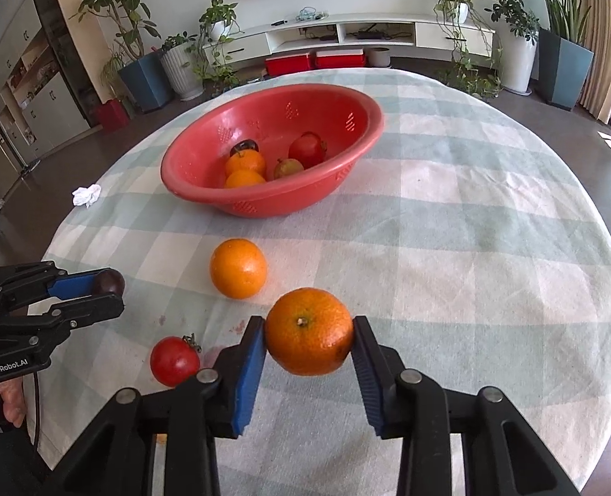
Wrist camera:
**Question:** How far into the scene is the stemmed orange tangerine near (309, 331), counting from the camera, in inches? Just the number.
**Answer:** 4.1

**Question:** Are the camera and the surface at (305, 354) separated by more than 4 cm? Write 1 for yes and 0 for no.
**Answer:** 1

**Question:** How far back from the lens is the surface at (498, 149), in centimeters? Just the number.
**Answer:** 24.1

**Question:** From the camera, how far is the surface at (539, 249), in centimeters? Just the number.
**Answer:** 16.1

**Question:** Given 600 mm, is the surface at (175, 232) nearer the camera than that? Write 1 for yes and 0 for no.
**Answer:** 1

